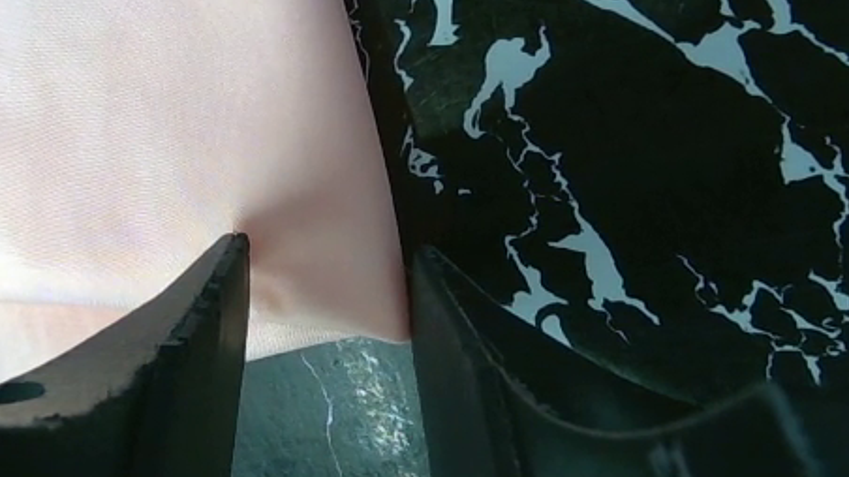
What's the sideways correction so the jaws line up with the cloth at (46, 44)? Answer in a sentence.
To line the gripper up with the cloth at (46, 44), it needs to move 6.9 centimetres to the left.

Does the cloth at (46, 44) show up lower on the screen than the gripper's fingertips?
No.

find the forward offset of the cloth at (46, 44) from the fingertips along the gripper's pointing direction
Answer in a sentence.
The approach depth from the fingertips to the cloth at (46, 44) is about 6.1 centimetres.

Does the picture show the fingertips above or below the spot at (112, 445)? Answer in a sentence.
The fingertips appear above the spot at (112, 445) in the picture.

